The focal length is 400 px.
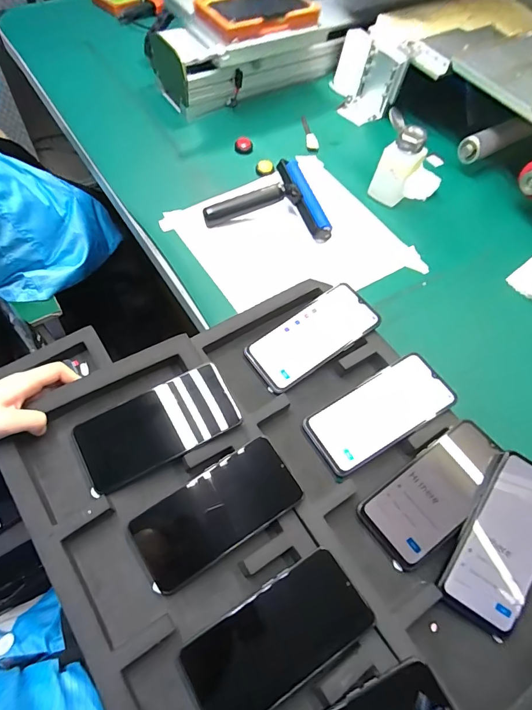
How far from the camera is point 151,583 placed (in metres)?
0.346

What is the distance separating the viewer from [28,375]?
0.366 metres

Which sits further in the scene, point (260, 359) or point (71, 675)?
point (260, 359)

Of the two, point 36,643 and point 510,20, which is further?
point 510,20

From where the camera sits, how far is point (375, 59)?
2.568 ft

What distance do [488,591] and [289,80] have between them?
0.910m

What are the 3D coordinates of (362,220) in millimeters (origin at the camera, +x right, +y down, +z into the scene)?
(152, -216, 685)

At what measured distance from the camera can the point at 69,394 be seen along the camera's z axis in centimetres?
37.8

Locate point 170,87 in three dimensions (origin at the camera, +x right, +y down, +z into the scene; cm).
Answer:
(-19.0, -51.2, 78.6)

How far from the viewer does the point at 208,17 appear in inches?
26.50

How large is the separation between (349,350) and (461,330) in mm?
195

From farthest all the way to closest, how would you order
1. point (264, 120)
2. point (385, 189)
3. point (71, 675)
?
point (264, 120), point (385, 189), point (71, 675)

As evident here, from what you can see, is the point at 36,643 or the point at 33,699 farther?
the point at 36,643

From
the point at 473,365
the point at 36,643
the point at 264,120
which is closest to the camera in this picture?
the point at 36,643

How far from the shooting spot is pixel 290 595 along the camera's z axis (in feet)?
2.358

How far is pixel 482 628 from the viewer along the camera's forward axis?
382 millimetres

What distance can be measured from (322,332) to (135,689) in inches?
15.92

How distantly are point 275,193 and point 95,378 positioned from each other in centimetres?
39.7

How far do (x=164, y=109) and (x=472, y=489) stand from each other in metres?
0.836

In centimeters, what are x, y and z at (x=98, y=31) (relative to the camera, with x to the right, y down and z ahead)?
(-36.6, -69.1, 86.7)

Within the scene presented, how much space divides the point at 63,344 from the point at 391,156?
21.75 inches

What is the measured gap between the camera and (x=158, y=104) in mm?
814

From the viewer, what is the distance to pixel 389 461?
1.455 feet
